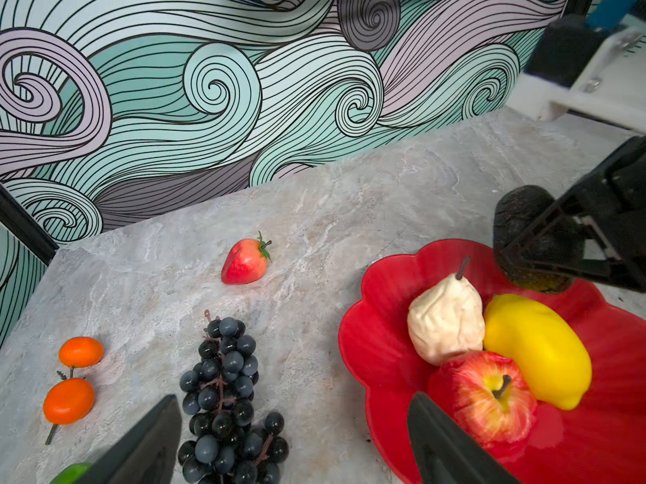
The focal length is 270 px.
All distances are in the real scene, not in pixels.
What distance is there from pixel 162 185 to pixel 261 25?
34.1cm

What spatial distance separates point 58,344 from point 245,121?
463 millimetres

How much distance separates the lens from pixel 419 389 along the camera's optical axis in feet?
0.872

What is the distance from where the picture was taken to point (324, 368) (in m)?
0.292

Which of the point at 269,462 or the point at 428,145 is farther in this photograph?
the point at 428,145

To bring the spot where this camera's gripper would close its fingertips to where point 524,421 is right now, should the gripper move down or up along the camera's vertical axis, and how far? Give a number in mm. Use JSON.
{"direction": "down", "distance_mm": 59}

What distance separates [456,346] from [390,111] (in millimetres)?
534

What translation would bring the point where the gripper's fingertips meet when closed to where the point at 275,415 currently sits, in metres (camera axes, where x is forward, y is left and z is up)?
(0.155, 0.035, -0.101)

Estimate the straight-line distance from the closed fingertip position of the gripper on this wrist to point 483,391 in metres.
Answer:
0.171

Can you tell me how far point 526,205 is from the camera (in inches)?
9.21

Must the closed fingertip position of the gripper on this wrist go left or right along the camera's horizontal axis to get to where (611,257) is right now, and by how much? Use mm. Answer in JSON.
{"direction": "right", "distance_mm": 184}

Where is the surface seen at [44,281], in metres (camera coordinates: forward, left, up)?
(0.441, 0.512, -0.067)

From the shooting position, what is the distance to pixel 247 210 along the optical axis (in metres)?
0.520

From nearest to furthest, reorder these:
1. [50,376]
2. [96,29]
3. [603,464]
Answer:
[603,464] → [50,376] → [96,29]

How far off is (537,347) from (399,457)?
13.3 cm

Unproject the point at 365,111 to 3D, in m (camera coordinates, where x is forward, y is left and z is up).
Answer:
(0.617, -0.090, 0.269)

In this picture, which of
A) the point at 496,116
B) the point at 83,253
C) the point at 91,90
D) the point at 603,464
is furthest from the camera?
the point at 496,116

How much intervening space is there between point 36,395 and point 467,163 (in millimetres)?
746

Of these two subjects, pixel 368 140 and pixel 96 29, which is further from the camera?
pixel 368 140

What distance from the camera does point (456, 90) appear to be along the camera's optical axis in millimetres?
670

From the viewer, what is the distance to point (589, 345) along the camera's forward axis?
27.1 cm

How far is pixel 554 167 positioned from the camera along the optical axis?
51.5 cm

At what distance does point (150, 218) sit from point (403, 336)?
55.9 cm

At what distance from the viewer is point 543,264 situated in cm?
22.2

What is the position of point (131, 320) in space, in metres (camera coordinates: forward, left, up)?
(0.361, 0.276, -0.105)

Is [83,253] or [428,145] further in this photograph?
[428,145]

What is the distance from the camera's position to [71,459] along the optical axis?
243mm
